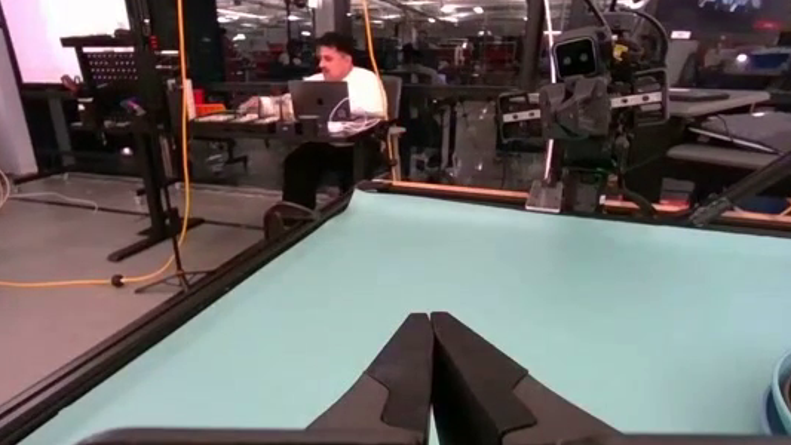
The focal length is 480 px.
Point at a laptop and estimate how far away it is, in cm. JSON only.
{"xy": [319, 97], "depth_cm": 242.4}
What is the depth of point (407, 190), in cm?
86.6
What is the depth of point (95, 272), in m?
2.60
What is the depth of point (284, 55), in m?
3.55
